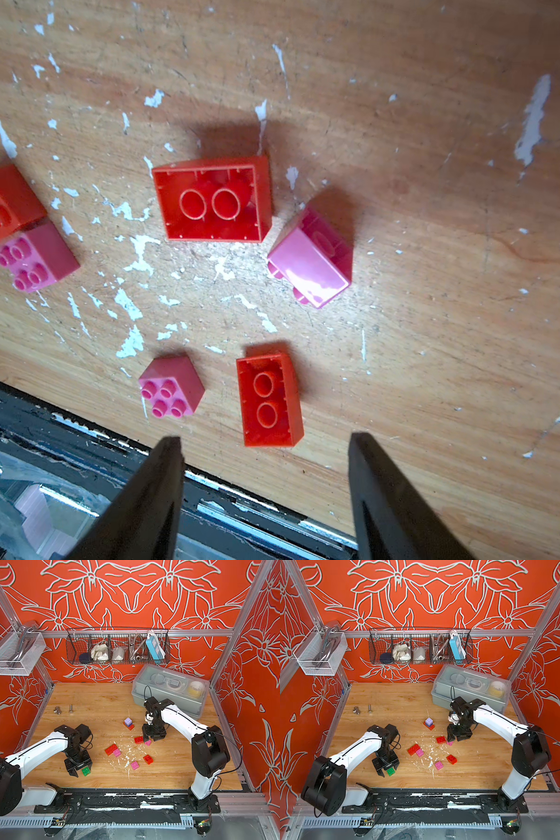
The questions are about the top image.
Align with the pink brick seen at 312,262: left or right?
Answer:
The side of the gripper that the pink brick seen at 312,262 is on is the right.
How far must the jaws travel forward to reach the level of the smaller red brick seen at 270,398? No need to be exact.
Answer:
In the gripper's forward direction, the gap from the tips to the smaller red brick seen at 270,398 measures 8 cm.
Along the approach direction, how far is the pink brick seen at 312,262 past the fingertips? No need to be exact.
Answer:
Along where the gripper points, the separation between its tips and the pink brick seen at 312,262 is 5 cm.
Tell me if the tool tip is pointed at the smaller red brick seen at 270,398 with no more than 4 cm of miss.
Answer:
No.
